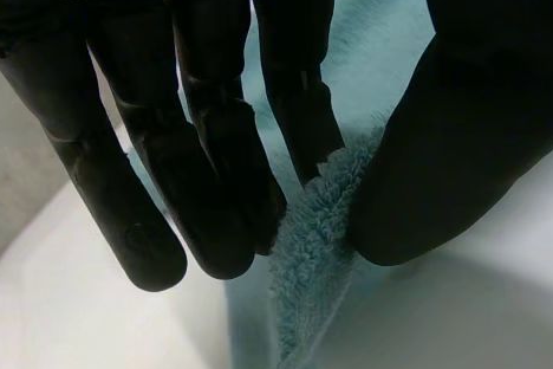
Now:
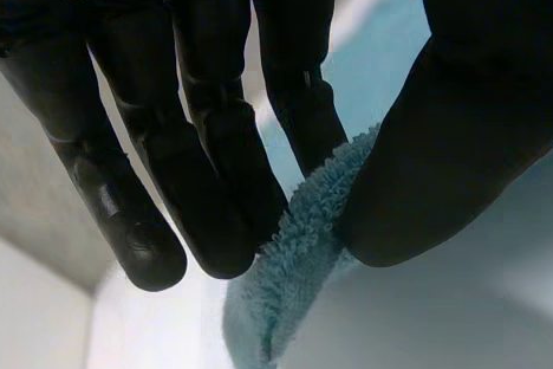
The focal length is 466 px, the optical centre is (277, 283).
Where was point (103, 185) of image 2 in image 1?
on the gripper
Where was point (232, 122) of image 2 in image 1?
on the gripper
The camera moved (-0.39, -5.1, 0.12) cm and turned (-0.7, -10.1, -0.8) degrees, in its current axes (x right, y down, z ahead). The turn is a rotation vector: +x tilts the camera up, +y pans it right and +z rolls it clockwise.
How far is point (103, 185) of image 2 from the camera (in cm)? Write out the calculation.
Same point in image 1: it moves with the camera, so can't triangulate
Depth by eye ≈ 11.2 cm
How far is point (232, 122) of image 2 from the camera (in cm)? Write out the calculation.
Same point in image 1: it moves with the camera, so can't triangulate
Depth by eye ≈ 13.4 cm
